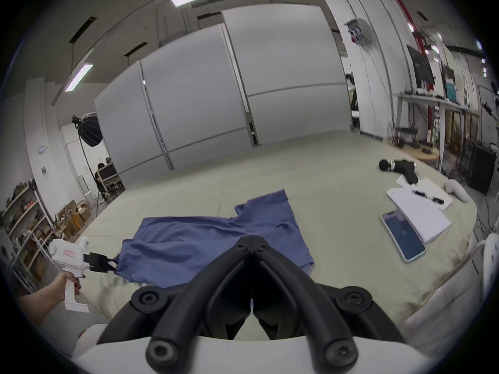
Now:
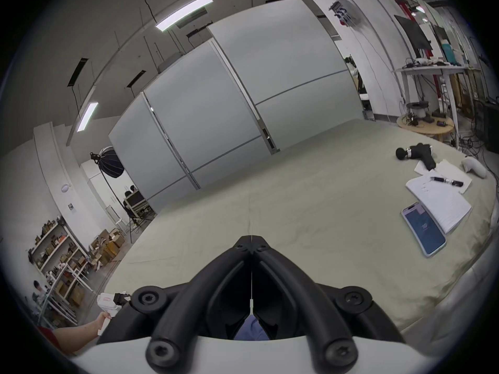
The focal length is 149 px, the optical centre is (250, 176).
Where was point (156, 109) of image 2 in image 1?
[147, 83]
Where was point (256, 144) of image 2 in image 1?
[239, 134]
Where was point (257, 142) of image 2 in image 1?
[241, 133]
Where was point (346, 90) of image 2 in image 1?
[339, 103]
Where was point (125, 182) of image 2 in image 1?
[101, 152]
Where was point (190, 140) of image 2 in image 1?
[174, 119]
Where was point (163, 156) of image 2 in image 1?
[143, 131]
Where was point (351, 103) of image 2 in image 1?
[341, 115]
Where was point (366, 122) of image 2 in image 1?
[352, 134]
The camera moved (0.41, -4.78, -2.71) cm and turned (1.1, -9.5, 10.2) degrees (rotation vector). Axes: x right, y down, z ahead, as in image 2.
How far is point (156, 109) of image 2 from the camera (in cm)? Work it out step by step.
In image 1: (147, 83)
Lens distortion: too large to triangulate
Estimated depth ≈ 140.3 cm
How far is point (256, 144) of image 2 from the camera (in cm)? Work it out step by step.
In image 1: (239, 134)
Lens distortion: small
Corrected for the turn = (239, 134) rotated by (-1.1, 9.5, -10.2) degrees = (257, 138)
Parallax in y = 138 - 144 = -6 px, too small to triangulate
Estimated depth ≈ 152.7 cm
